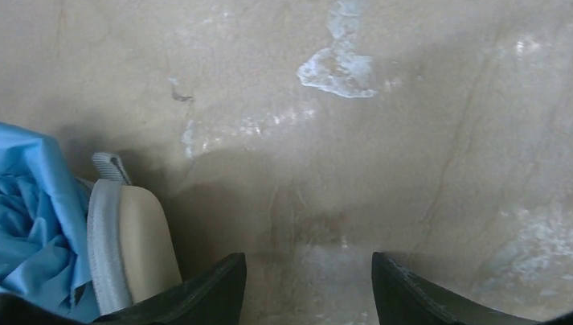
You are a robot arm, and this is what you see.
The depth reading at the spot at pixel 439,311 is eight centimetres.
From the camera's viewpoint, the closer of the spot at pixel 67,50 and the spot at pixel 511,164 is the spot at pixel 511,164.
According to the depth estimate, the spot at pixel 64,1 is nineteen centimetres from the camera.
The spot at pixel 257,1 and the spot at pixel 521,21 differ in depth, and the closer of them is the spot at pixel 521,21.
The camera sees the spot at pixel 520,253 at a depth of thirteen centimetres.
